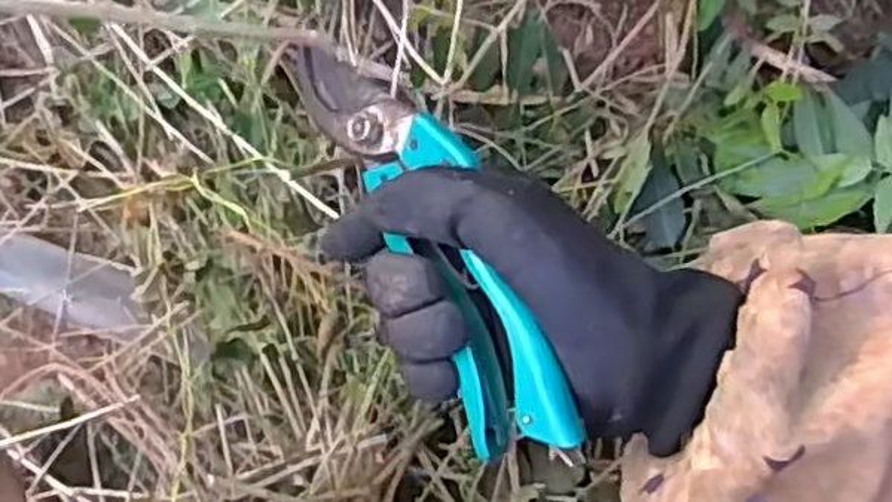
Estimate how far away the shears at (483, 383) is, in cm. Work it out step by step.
Opposite edges: (303, 47), (502, 455)
True size parallel to the image plane ≈ 17.0 cm
Apparent size = √((502 − 303)² + (455 − 47)²) = 454 px
Focal length ≈ 940 px
Depth = focal length × true size / apparent size = 940 × 17.0 / 454 = 35.2 cm
